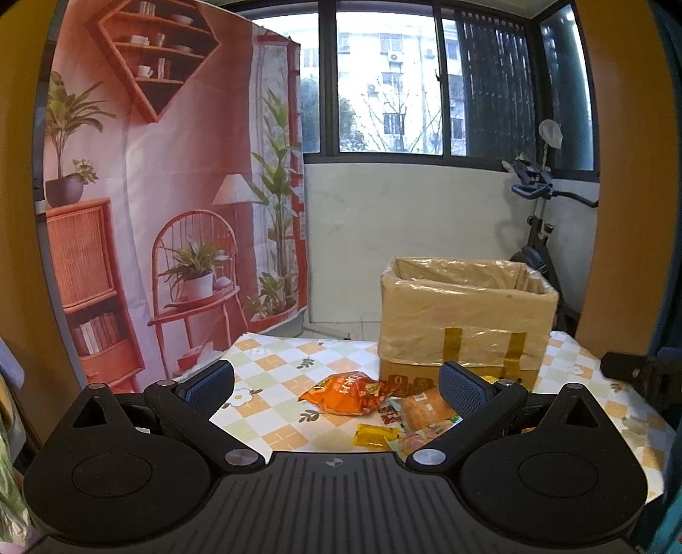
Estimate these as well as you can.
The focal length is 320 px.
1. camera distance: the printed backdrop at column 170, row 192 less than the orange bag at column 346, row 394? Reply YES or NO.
NO
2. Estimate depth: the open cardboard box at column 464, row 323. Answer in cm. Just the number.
42.5
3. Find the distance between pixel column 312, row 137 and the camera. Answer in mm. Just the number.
1865
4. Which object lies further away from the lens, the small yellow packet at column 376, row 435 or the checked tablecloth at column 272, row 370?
checked tablecloth
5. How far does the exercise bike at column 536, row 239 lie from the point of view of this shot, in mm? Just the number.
1445
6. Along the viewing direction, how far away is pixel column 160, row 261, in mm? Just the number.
956
